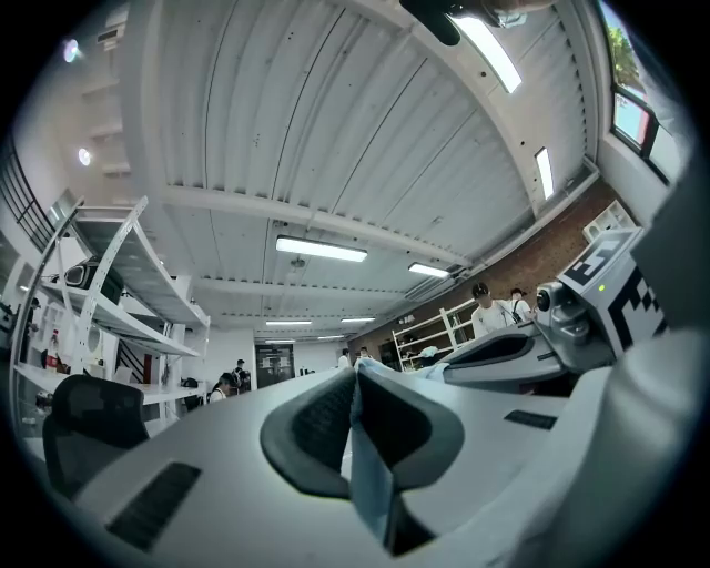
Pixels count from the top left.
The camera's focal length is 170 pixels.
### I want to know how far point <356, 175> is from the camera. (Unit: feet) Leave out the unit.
5

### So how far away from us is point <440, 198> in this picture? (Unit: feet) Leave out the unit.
7

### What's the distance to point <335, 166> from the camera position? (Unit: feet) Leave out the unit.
5

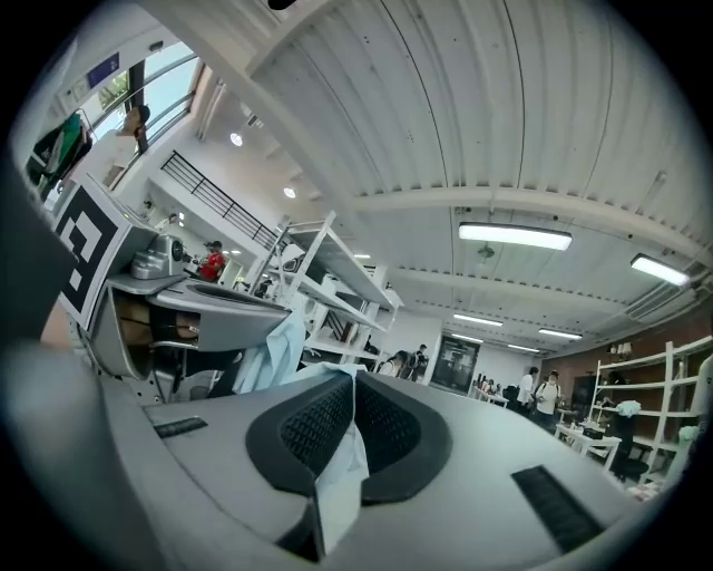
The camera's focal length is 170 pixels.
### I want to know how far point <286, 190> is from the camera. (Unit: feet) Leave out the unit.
20

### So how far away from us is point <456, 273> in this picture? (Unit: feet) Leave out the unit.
10

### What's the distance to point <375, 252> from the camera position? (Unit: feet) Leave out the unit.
10

